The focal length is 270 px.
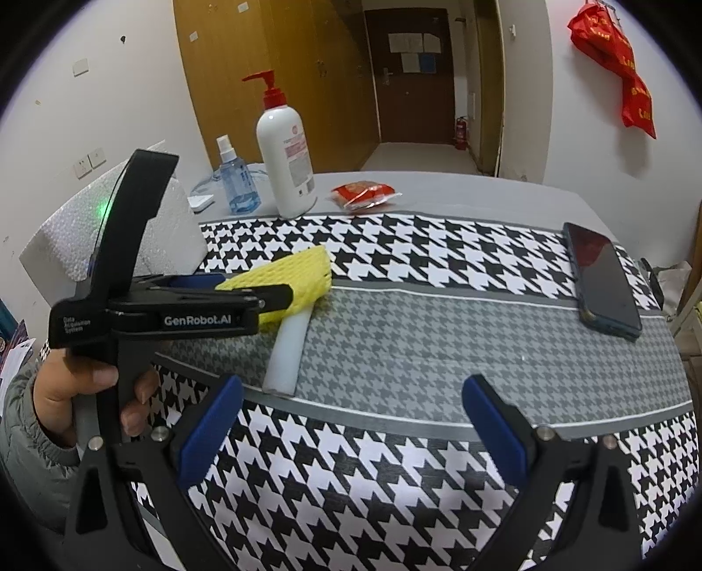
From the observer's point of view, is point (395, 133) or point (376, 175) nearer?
point (376, 175)

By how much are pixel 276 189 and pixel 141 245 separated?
17.7 cm

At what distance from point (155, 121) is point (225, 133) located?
1.466ft

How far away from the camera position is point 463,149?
2859 mm

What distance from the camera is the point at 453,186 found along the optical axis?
1.151 ft

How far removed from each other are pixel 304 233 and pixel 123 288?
0.22m

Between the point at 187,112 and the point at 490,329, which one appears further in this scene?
the point at 187,112

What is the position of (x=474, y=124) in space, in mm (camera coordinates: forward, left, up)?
(2299, -1359, 1940)

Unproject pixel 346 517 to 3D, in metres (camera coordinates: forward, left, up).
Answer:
(0.107, 0.003, -0.115)

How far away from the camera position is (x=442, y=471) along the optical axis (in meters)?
0.12

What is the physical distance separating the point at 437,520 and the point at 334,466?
0.214 feet

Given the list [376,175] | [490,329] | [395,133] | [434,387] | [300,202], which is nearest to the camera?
[434,387]

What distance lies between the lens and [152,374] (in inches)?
5.34

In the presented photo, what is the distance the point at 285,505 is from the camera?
0.372ft

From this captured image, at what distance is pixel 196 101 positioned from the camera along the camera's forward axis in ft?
3.50

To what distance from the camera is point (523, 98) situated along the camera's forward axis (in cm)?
91.1

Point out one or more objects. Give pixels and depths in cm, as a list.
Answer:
- tabletop (438, 342): 17.8 cm

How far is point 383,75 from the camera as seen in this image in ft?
8.42
